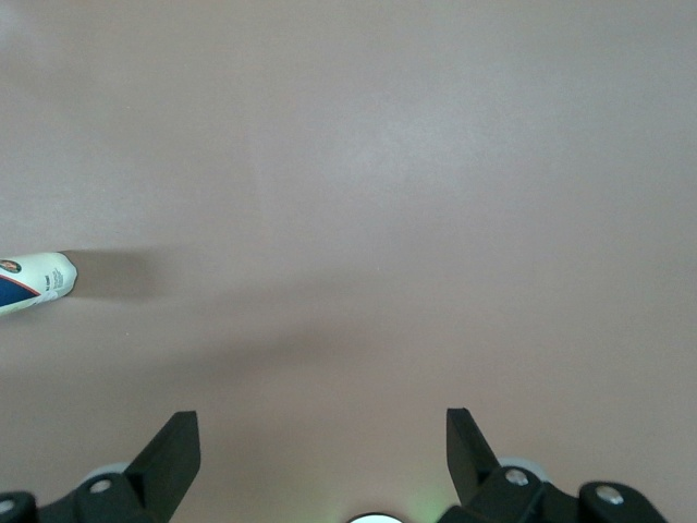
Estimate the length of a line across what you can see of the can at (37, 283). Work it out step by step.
Real size ≈ 7.0 cm
Opposite edges: (34, 254), (39, 303)
Size in the image = √((39 - 34)² + (303 - 254)²) = 49 px
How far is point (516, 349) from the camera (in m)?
0.671
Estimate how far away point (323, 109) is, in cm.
61.9
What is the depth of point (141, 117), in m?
0.622
